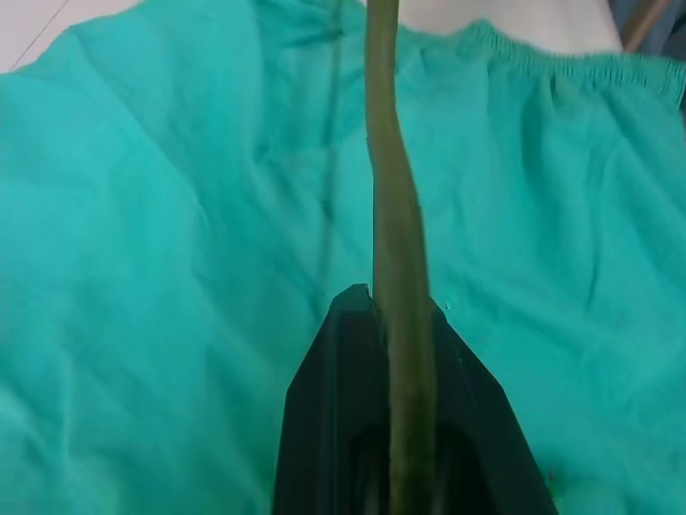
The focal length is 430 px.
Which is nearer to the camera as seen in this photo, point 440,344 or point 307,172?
point 440,344

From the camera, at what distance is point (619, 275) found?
0.178 m

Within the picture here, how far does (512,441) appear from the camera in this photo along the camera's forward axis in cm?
6.1

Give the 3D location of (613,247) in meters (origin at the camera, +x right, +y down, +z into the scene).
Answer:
(0.118, -0.006, 0.182)

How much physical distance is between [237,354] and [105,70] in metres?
0.157

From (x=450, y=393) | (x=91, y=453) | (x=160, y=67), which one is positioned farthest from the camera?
(x=160, y=67)

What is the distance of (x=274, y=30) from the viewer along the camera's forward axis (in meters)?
0.242

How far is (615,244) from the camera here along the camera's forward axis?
0.183 metres

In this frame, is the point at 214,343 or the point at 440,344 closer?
the point at 440,344

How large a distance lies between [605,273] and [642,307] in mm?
20

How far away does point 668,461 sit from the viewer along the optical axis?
15.1cm

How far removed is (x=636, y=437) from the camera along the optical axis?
0.155 meters

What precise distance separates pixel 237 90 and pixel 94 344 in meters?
0.136

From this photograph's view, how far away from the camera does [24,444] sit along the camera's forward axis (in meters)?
0.144

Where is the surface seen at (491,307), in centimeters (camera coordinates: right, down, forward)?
(6.0, 1.9, 17.1)

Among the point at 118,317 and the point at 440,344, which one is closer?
the point at 440,344

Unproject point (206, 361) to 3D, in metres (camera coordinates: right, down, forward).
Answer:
(-0.052, 0.038, 0.160)

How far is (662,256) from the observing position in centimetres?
17.9

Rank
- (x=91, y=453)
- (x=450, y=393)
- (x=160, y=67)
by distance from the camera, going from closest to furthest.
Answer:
(x=450, y=393) → (x=91, y=453) → (x=160, y=67)

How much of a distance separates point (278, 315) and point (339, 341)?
4.02 inches

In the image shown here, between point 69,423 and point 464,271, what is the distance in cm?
15.7

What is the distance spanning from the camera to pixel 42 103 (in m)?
0.197

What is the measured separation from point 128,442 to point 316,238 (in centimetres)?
10.3
